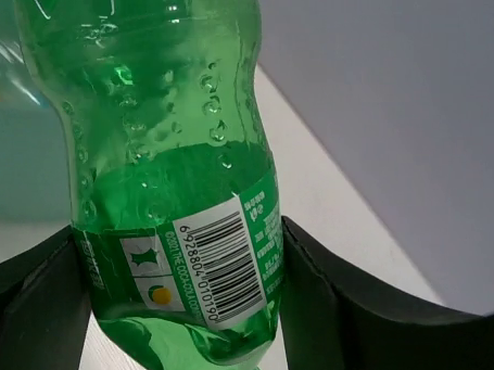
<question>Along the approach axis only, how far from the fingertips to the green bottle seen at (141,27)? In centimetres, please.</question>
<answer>Around 0.5 cm.</answer>
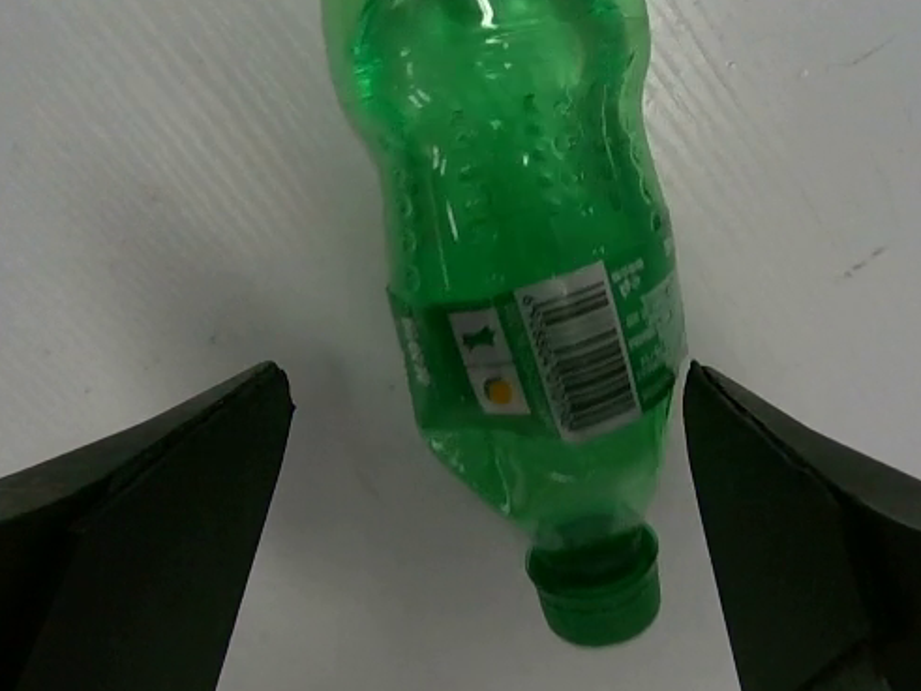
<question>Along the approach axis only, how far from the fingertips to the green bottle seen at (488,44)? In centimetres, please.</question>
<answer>Around 3.0 cm.</answer>
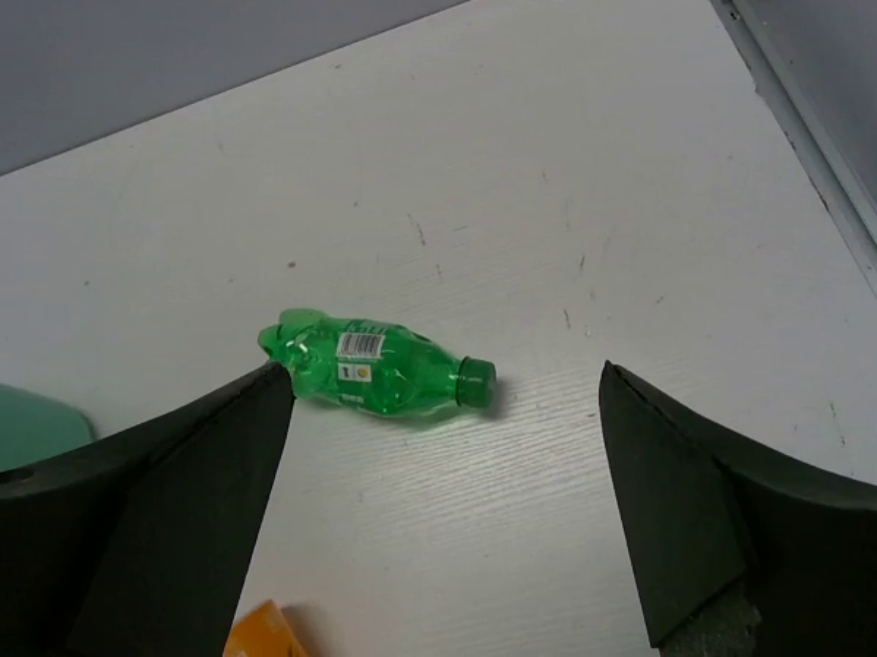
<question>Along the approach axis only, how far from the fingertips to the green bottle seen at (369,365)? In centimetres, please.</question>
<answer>Around 11.9 cm.</answer>
